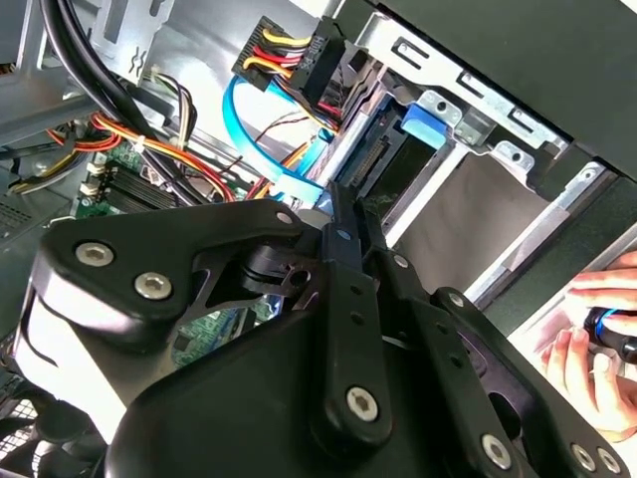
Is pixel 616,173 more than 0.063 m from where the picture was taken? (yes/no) Yes
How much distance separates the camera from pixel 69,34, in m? Pixel 69,34 sits about 0.169 m away.
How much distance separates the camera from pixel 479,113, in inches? About 5.7 in.
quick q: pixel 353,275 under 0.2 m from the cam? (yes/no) Yes
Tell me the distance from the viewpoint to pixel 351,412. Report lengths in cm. 6.2 cm or so.
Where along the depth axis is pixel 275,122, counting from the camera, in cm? Maybe 30.6 cm.
